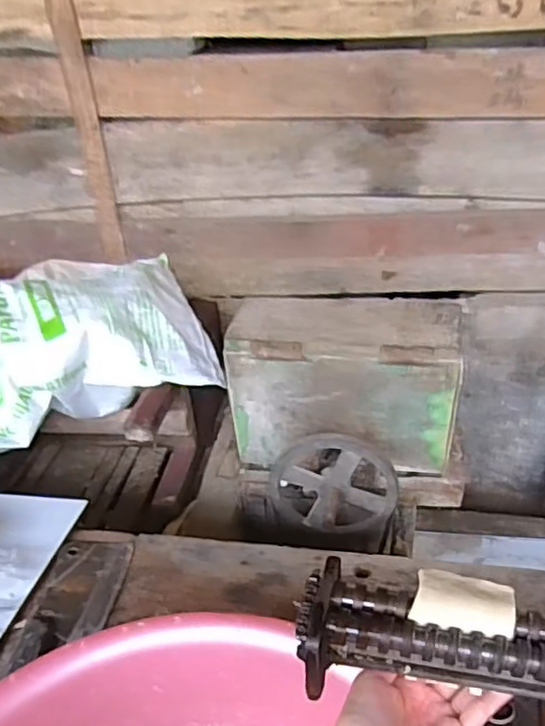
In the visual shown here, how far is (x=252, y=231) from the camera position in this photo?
1.80m

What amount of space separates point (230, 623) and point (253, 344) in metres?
0.56

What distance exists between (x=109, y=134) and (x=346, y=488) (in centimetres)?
109.5

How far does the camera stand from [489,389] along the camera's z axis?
1.80 m

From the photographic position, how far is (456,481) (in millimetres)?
1017

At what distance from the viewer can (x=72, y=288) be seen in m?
1.39

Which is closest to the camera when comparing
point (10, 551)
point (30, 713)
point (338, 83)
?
point (30, 713)

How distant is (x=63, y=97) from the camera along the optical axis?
5.571 ft

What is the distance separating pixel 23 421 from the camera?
1287 mm

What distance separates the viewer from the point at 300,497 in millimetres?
1044

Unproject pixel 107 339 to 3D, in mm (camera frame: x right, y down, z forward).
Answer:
(-305, -24, 1313)

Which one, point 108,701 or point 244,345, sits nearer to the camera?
point 108,701

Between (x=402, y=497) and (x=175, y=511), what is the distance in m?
0.50

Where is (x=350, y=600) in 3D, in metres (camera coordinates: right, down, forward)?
(0.044, 0.132, 0.339)

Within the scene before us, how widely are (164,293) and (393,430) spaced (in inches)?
25.85

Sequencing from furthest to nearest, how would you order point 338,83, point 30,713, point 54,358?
point 338,83, point 54,358, point 30,713

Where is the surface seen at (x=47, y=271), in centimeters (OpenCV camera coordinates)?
(-56.2, -19.6, 182.8)

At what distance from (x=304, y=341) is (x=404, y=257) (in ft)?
2.89

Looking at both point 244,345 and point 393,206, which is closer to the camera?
point 244,345

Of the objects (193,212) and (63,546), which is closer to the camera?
(63,546)

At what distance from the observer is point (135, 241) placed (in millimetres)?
1815

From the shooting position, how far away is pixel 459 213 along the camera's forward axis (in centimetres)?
174.8

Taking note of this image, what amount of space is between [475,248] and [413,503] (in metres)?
0.92
